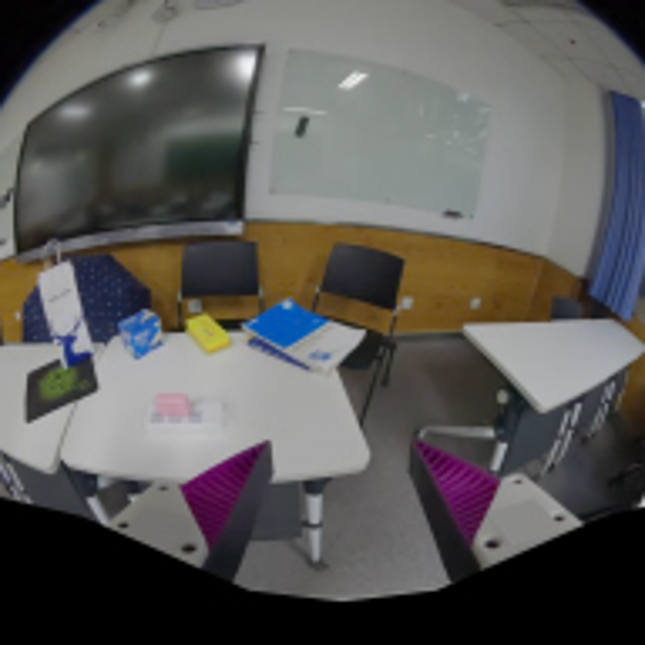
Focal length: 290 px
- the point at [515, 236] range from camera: 217 centimeters
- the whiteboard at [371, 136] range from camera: 153 centimeters
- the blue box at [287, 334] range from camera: 85 centimeters
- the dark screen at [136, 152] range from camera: 115 centimeters
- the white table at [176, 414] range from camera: 52 centimeters
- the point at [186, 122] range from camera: 116 centimeters
